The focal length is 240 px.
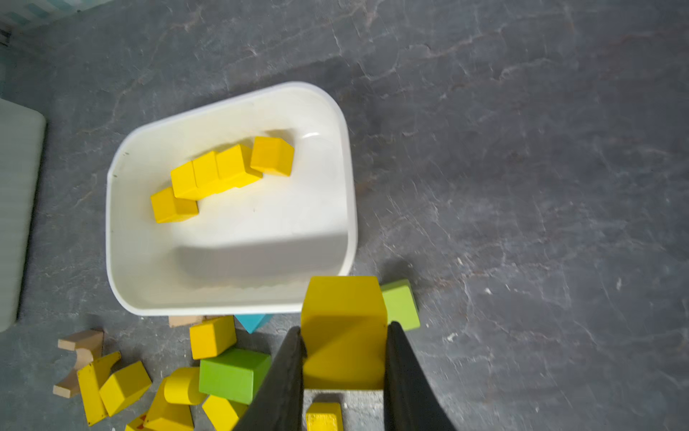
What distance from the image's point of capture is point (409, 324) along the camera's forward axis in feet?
0.612

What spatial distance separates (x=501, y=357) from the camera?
0.194 metres

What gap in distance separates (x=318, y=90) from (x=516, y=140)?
171mm

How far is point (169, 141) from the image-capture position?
24.9cm

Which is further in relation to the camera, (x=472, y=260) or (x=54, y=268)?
(x=54, y=268)

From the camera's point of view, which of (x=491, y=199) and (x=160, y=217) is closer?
(x=491, y=199)

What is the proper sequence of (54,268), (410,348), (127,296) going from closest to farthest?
(410,348), (127,296), (54,268)

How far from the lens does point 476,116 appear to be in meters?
0.215

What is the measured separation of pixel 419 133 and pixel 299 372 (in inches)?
8.14

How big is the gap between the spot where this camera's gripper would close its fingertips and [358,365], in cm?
1.4

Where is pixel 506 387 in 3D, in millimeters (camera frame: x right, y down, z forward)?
(134, 133, 192)

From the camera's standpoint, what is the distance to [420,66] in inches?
9.13

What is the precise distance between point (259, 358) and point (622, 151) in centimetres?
35.1

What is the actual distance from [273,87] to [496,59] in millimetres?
197

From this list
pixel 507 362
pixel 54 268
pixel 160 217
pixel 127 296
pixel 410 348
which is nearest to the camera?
pixel 410 348

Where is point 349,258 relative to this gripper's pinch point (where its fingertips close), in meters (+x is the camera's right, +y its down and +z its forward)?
(0.007, -0.018, 0.073)

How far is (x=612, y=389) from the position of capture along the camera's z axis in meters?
0.175

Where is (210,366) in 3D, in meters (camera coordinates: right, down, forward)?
(-0.123, 0.141, 0.231)

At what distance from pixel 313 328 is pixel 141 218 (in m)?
0.278

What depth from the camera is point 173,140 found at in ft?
0.815

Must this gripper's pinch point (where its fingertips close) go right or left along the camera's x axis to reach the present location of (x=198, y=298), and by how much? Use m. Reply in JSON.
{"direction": "left", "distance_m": 0.134}

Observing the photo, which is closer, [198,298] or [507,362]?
[507,362]

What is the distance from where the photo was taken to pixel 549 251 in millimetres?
192

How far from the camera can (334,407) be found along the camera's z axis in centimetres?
21.9

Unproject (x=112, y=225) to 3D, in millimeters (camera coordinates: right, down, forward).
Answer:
(-228, 16, 242)

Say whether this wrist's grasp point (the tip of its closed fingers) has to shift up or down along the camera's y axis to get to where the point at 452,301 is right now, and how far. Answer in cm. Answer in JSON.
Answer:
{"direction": "down", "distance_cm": 2.4}

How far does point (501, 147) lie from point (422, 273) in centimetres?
12.2
